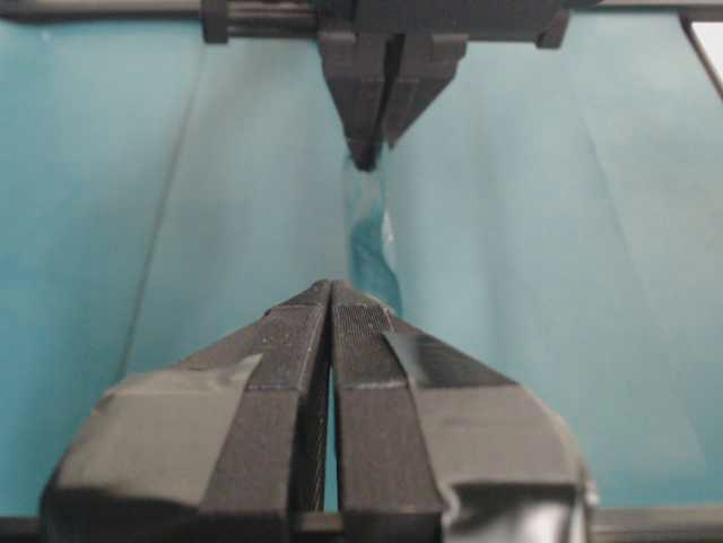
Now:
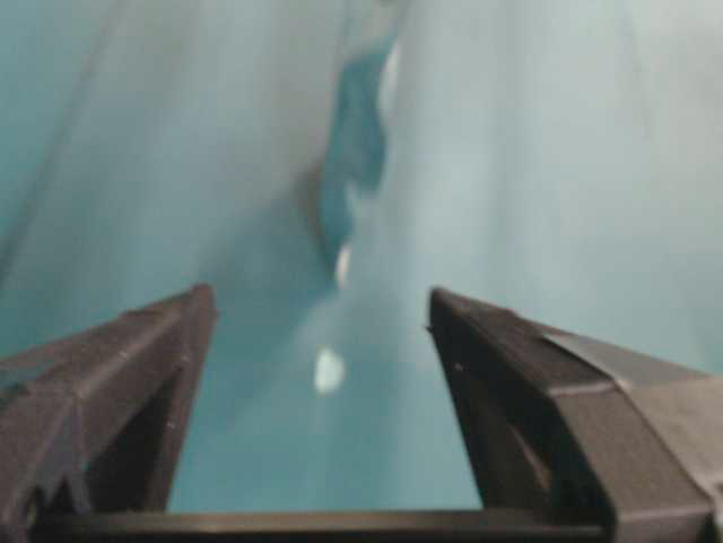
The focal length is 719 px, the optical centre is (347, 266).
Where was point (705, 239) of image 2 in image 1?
[684, 320]
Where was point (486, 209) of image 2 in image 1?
[487, 335]
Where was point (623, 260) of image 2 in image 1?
[612, 355]
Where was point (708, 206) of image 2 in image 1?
[683, 290]
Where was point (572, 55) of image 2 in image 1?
[540, 183]
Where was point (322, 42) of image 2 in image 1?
[329, 221]
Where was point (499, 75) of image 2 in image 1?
[480, 215]
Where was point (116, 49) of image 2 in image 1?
[168, 265]
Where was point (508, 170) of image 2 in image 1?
[501, 296]
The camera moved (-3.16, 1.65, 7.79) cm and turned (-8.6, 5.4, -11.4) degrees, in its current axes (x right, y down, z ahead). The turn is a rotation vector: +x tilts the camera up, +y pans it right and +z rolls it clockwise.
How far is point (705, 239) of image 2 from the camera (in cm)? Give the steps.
Same point in image 1: (684, 320)
Lens distortion: small
With the camera's turn undone = (684, 320) rotated by (8.6, -5.4, 11.4) degrees = (597, 269)
Parallax in x = 597 - 705 = -108 px
Pixels from centre = 597 - 347 = 250 px
Depth = (focal length × move right - pixels from centre × move ahead) / parallax = (719 × (-3.16) - 250 × 7.79) / (-108) = (-2272.04 - 1947.5) / (-108) = -4219.54 / (-108) = 39.1 cm
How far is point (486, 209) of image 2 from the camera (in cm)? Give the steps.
Same point in image 1: (487, 335)
Lens distortion: small
With the camera's turn undone = (487, 335) rotated by (8.6, -5.4, 11.4) degrees = (412, 246)
Parallax in x = 412 - 486 = -74 px
Pixels from centre = 412 - 347 = 65 px
Depth = (focal length × move right - pixels from centre × move ahead) / parallax = (719 × (-3.16) - 65 × 7.79) / (-74) = (-2272.04 - 506.35) / (-74) = -2778.39 / (-74) = 37.5 cm
